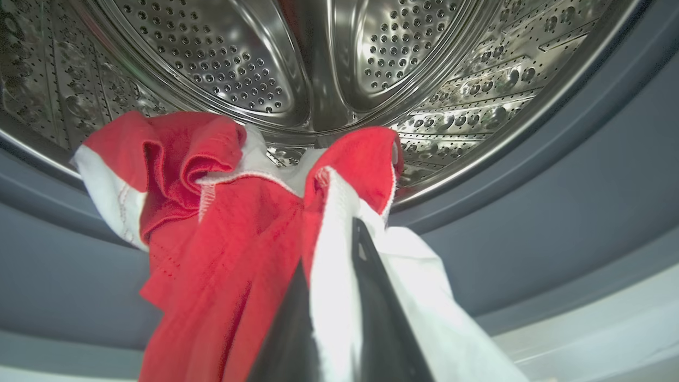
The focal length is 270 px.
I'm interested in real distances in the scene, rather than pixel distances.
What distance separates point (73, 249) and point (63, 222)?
0.01m

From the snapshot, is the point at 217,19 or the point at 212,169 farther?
the point at 217,19

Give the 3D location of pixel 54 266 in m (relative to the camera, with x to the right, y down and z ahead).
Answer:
(-0.129, 0.034, 0.112)

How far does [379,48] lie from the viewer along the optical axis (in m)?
0.36

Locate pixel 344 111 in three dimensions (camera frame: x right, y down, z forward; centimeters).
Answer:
(0.8, -12.0, 40.8)

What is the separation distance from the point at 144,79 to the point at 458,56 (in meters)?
0.41

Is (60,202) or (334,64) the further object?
(334,64)

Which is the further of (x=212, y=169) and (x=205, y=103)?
(x=205, y=103)

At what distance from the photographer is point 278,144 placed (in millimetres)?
406

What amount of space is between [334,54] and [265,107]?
125mm

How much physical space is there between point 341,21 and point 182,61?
0.22 metres

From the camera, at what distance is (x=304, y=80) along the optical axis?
38.6cm

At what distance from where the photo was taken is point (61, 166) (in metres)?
0.13

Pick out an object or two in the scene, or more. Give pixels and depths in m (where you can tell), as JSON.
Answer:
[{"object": "steel drum", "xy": [317, 47], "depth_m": 0.355}, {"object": "grey gasket", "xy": [590, 184]}, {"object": "clothes", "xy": [219, 239]}]

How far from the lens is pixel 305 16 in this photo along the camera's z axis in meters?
0.33

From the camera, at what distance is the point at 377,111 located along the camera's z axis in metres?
0.40

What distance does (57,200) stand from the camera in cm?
12.5

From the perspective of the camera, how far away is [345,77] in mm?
382
